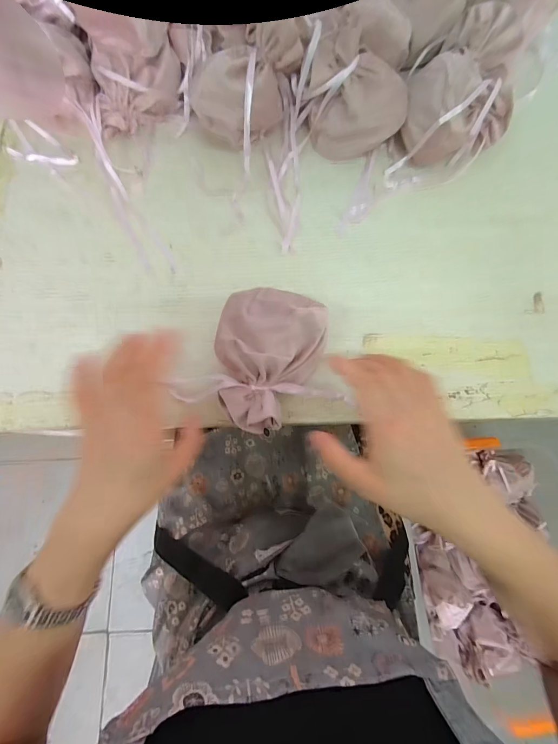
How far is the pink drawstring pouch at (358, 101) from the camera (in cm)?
39.5
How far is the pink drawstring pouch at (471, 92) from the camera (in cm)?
40.7
